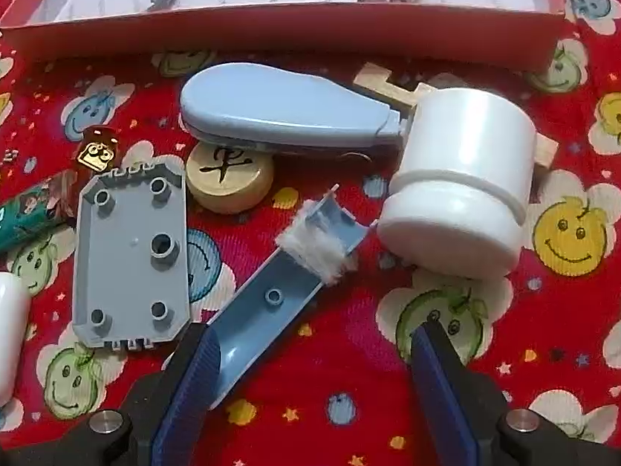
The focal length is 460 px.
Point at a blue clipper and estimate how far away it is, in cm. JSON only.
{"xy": [273, 111], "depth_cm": 14.8}
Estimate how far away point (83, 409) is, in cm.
13.2
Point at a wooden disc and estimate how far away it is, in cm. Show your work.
Pixel: (229, 170)
Edges: (186, 174), (270, 188)
Apparent size = sqrt((270 - 186)**2 + (188 - 174)**2) = 85 px
Real size ~ 3.0 cm
Distance from the camera = focal length * real size / apparent size = 460 * 3.0 / 85 = 16.2 cm
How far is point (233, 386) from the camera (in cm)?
12.8
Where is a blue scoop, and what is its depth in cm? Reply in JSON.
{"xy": [281, 296], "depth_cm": 13.5}
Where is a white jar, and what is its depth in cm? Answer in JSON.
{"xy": [459, 192], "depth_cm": 11.0}
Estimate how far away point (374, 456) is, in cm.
11.7
